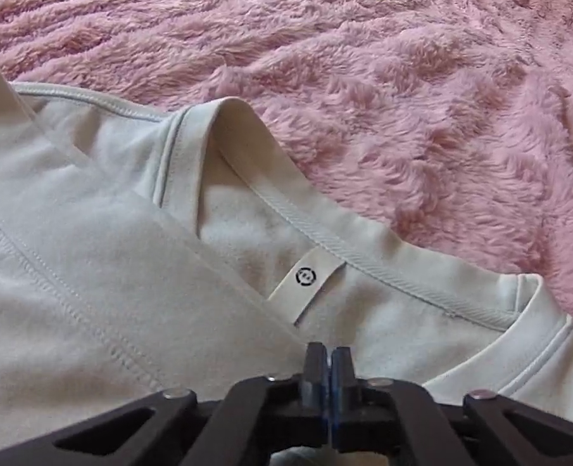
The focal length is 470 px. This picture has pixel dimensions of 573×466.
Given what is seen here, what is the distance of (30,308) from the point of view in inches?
5.73

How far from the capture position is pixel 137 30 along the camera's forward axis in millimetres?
323

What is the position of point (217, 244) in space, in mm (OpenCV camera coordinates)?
(-26, 4, 180)

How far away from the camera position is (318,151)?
24.8 centimetres

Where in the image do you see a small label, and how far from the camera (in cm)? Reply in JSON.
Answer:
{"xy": [306, 286], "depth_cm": 17.3}

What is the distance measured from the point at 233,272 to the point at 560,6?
3.667ft

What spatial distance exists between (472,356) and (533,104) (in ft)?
1.03

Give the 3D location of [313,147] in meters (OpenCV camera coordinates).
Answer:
(0.014, -0.045, 0.247)

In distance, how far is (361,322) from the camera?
6.51 inches

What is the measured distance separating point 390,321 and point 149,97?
0.19m

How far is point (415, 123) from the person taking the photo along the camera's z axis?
0.30 meters

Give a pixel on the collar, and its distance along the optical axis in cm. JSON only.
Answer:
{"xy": [399, 276], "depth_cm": 18.3}

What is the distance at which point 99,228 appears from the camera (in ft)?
0.58

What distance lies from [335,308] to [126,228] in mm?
86

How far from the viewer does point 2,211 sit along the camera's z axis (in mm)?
176

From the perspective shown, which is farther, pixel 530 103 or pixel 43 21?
pixel 530 103

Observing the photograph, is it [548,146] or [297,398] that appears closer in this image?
[297,398]

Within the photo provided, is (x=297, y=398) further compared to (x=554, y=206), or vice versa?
(x=554, y=206)

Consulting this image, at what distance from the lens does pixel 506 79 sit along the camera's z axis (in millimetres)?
419
